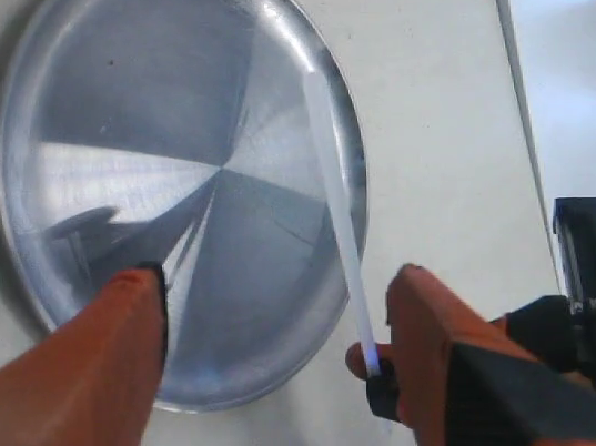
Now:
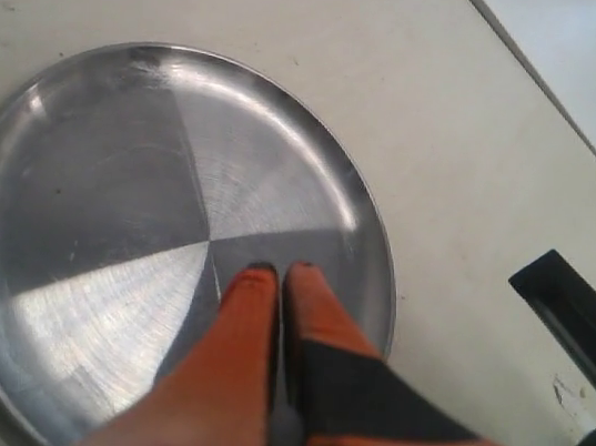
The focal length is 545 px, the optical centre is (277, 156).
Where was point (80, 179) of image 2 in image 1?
[134, 60]
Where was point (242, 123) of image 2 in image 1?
[287, 74]
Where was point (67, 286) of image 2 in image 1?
[88, 153]
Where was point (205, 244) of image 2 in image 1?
[217, 169]
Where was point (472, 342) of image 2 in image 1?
hidden
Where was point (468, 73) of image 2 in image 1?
[483, 116]
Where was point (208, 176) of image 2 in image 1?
[241, 109]
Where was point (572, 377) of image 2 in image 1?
hidden
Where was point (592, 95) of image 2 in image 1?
[569, 182]
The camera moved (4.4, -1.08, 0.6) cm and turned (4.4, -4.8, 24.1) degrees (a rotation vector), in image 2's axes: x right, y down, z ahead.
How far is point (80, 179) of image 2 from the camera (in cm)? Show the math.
Match in image 1: (134, 60)
Lens distortion: small
With the camera's turn undone = (134, 60) rotated by (-4.4, 4.8, -24.1) degrees = (164, 158)
Shift in x = 164 − 80 = 84 px
Pixels from centre = 164 − 277 = -113 px
Depth = (focal length × move right − pixels from centre × move ahead) ÷ shift = (545 × 4.4 − (-113) × 0.6) ÷ 84 = (2398 − (-67.8)) ÷ 84 = 2465.8 ÷ 84 = 29.4 cm
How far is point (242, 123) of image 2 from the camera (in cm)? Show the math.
Match in image 1: (287, 74)
Lens distortion: small
With the camera's turn undone = (287, 74) rotated by (-4.4, 4.8, -24.1) degrees = (306, 109)
Shift in x = 306 − 242 = 64 px
Pixels from centre = 306 − 277 = 29 px
Depth = (focal length × move right − pixels from centre × move ahead) ÷ shift = (545 × 4.4 − 29 × 0.6) ÷ 64 = (2398 − 17.4) ÷ 64 = 2380.6 ÷ 64 = 37.2 cm
